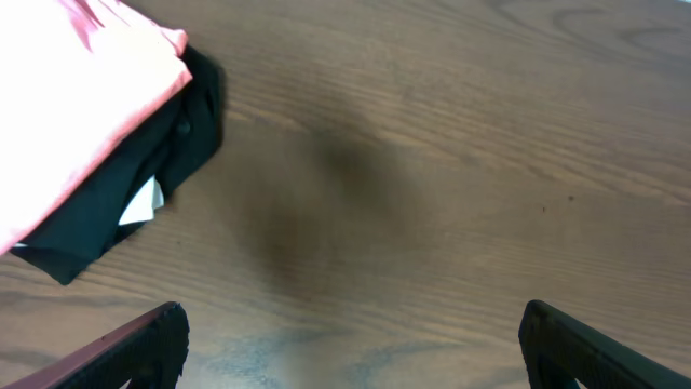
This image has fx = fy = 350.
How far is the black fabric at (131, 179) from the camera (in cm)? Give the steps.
Physical size ≈ 20.8 cm
Edge pixels: (49, 273), (219, 79)
Size in pixels = √((219 − 49)² + (273 − 79)²) = 258 px
Depth = focal length × physical size ÷ size in pixels = 350 × 20.8 ÷ 258 = 28.2 cm
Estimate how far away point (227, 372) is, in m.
0.28
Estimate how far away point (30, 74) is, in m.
0.21
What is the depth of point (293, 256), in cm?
31.5
